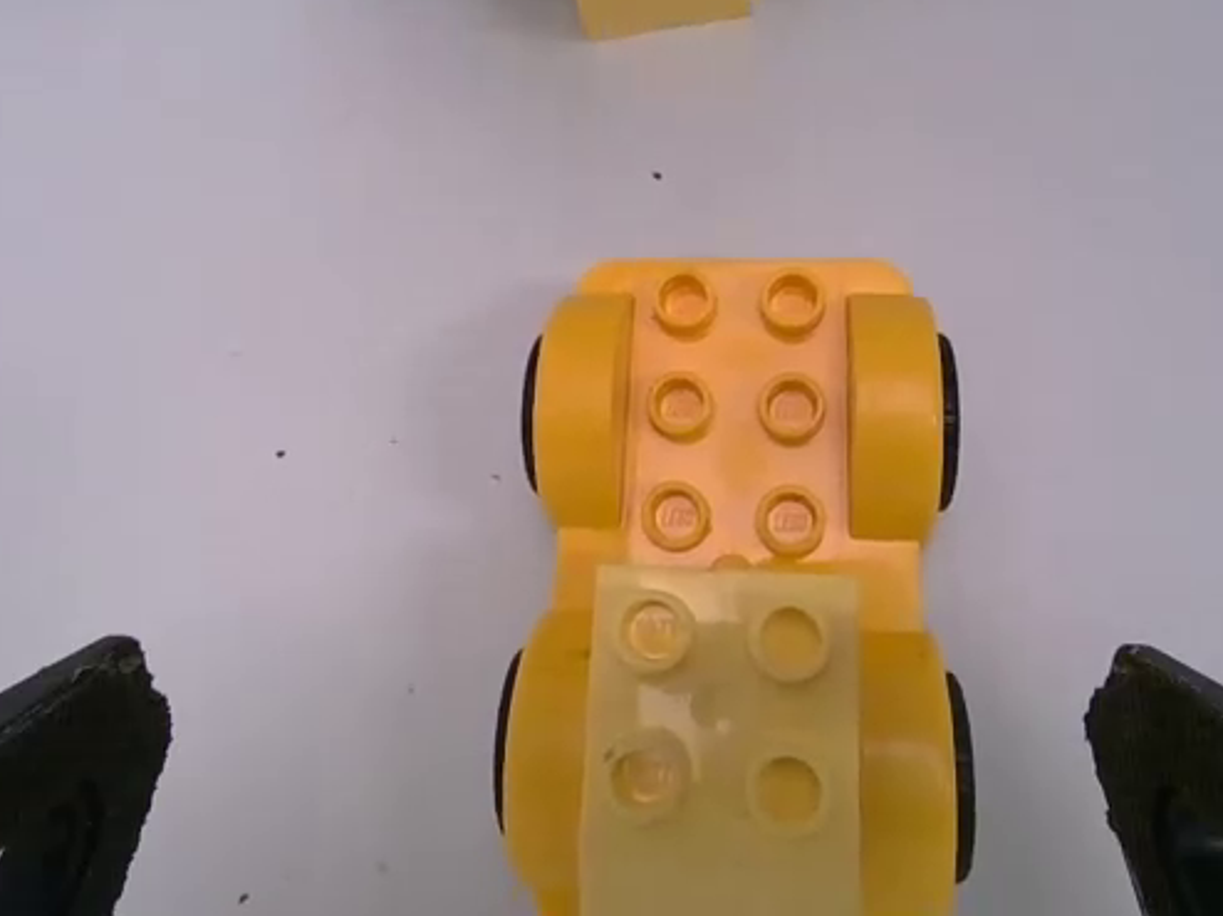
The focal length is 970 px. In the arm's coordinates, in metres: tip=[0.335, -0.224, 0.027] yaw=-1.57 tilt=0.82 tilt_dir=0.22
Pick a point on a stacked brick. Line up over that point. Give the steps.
Stacked brick: at (719, 820)
Going straight down, the gripper lands at: (660, 695)
Offset right in the image ≈ 0.006 m
Offset up in the image ≈ -0.014 m
Image right, in the arm's axes = (cos(yaw), sin(yaw)) = (cos(-1.57), sin(-1.57)) = (0.001, -1.000)
Image up, in the arm's axes = (-sin(yaw), cos(yaw)) = (1.000, 0.001)
Move = offset right × image right + offset up × image up = 0.006 × (0.001, -1.000) + (-0.014) × (1.000, 0.001) = (-0.014, -0.006) m
Target = tip + move = (0.335, -0.224) + (-0.014, -0.006) = (0.321, -0.230) m
Length of the move = √((-0.014)² + (-0.006)²) = 0.015 m
Lined up before moving (within 0.02 m)? 0.015 < 0.02, so yes
